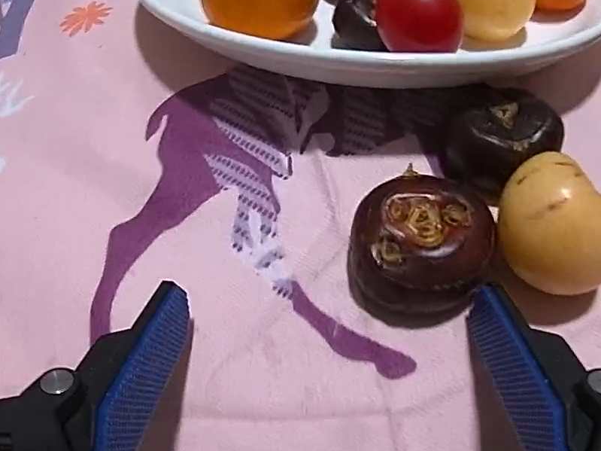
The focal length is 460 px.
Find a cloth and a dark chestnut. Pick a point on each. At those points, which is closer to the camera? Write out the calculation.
Cloth: at (25, 152), depth ≈ 17.1 cm
Dark chestnut: at (421, 244), depth ≈ 11.8 cm
Compare the depths: 11.8 < 17.1
Closer to the camera: dark chestnut
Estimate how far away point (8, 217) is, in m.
0.150
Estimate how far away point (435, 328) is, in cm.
12.3
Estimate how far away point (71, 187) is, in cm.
15.9
